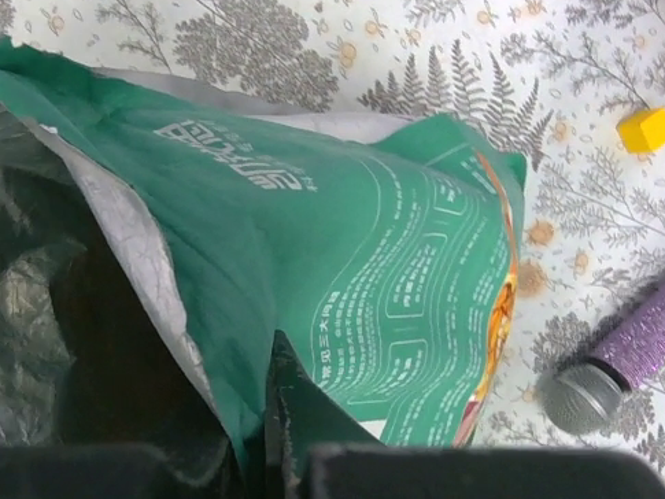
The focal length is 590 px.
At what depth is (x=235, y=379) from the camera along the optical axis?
10.4 centimetres

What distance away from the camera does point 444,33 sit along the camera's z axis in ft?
1.510

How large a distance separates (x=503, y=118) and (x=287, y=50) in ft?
0.582

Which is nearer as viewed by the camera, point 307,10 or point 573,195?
point 307,10

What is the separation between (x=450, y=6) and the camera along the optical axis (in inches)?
18.07

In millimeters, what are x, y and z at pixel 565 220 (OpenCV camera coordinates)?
(187, -23, 505)

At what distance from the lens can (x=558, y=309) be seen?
51.3 cm

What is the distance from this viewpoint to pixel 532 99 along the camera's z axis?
486 millimetres

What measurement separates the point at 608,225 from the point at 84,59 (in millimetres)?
428

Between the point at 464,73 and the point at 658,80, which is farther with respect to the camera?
the point at 658,80

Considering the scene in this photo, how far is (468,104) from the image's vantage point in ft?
1.547

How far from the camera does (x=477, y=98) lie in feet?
1.551

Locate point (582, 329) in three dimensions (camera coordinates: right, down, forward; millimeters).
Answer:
(207, 68, 521)

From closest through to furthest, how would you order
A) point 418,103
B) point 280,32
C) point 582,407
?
point 280,32
point 418,103
point 582,407

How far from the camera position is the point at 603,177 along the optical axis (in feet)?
1.676

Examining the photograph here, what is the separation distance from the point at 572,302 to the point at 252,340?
1.529ft

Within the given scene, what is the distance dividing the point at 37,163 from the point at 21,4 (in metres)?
0.336
